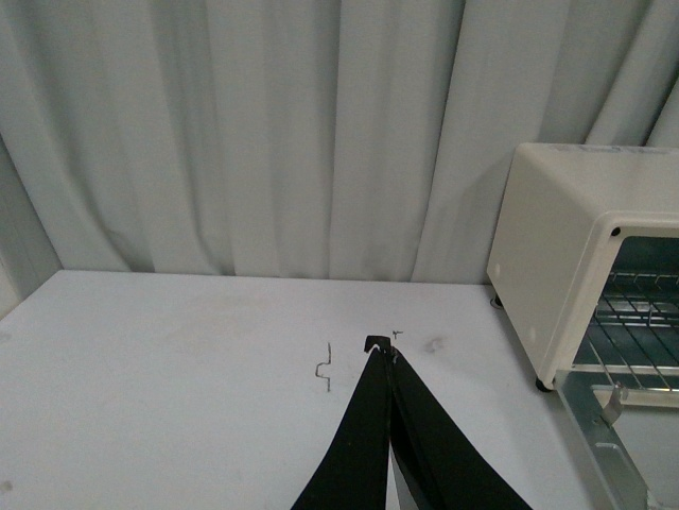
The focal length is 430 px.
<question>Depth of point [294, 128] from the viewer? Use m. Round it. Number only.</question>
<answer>0.47</answer>
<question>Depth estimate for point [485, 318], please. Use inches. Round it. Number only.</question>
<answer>21</answer>
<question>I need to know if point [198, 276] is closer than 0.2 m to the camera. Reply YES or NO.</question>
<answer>NO</answer>
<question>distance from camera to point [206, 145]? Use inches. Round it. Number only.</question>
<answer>19</answer>
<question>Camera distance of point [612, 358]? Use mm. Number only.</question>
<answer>398</answer>
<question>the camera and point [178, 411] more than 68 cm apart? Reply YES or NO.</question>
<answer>NO</answer>
